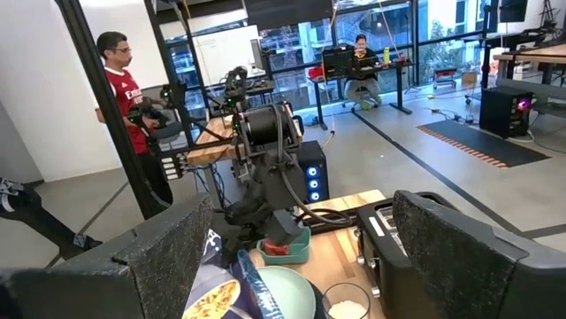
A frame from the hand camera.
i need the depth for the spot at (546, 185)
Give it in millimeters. 2313 millimeters
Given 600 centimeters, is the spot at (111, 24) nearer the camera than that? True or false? true
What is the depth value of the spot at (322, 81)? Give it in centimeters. 444.6 centimeters
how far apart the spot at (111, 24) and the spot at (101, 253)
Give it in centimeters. 418.8 centimeters
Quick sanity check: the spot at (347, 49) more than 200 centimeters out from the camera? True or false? true
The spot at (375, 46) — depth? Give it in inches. 171.0 inches
